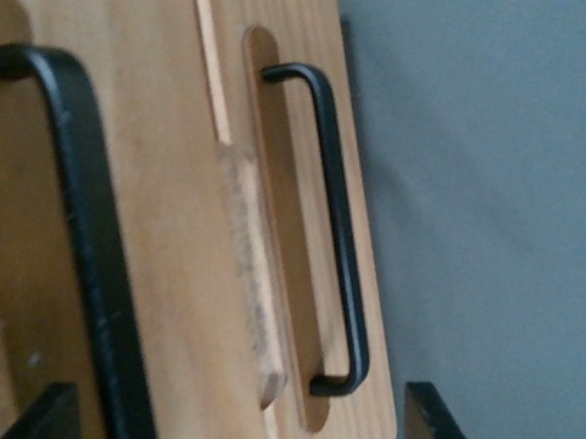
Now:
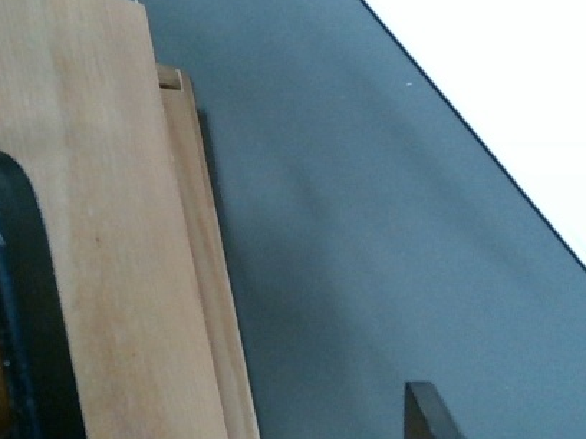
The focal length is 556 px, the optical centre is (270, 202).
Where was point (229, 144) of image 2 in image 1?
[372, 56]
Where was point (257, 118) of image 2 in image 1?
[408, 28]
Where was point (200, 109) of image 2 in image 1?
[343, 16]
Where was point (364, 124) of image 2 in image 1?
[535, 33]
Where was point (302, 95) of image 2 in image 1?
[463, 2]
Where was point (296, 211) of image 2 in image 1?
[446, 130]
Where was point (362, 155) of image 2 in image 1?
[530, 68]
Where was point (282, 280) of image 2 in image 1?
[423, 203]
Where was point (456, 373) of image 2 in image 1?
out of view
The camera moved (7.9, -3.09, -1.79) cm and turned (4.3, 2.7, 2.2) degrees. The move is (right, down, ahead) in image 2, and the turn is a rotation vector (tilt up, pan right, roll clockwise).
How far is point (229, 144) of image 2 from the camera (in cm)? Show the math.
In image 1: (372, 56)
Lens distortion: small
Corrected for the turn = (372, 56) rotated by (-4.3, -2.7, -2.2) degrees = (339, 98)
Disparity in x = 339 - 229 = 110 px
Pixels from centre = 339 - 270 = 69 px
Depth = (focal length * move right - pixels from centre * move ahead) / disparity = (556 * 7.9 - 69 * (-1.79)) / 110 = (4392.4 - (-123.51)) / 110 = 4515.91 / 110 = 41.1 cm
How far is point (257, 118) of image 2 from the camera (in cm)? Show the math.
In image 1: (408, 28)
Lens distortion: small
Corrected for the turn = (408, 28) rotated by (-4.3, -2.7, -2.2) degrees = (372, 70)
Disparity in x = 372 - 257 = 115 px
Pixels from centre = 372 - 270 = 102 px
Depth = (focal length * move right - pixels from centre * move ahead) / disparity = (556 * 7.9 - 102 * (-1.79)) / 115 = (4392.4 - (-182.58)) / 115 = 4574.98 / 115 = 39.8 cm
